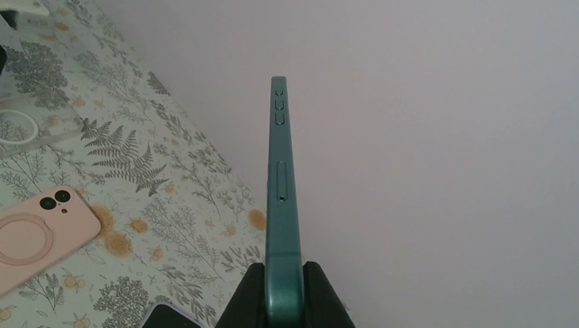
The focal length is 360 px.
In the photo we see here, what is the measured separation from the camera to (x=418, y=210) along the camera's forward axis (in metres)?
0.521

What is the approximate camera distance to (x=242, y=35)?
55.2 cm

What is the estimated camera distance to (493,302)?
0.518 m

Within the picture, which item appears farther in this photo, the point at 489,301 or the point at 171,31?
the point at 171,31

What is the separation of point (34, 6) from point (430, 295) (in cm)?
64.9

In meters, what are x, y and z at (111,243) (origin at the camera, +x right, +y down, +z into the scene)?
(-0.218, 0.097, 0.432)

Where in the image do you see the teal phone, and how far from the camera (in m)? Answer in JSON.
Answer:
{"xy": [282, 196], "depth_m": 0.099}

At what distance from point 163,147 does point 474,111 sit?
1.491 feet

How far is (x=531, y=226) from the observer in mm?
460

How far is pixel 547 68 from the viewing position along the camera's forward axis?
1.301ft

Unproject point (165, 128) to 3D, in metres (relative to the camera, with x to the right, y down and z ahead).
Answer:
(-0.212, -0.060, 0.600)

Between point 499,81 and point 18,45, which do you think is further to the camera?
point 18,45

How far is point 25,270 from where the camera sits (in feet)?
1.144

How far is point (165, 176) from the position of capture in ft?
1.780

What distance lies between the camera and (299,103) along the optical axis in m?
0.548

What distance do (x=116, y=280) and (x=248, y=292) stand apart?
402mm

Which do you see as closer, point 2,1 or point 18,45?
point 2,1

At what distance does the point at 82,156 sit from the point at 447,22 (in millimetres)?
493
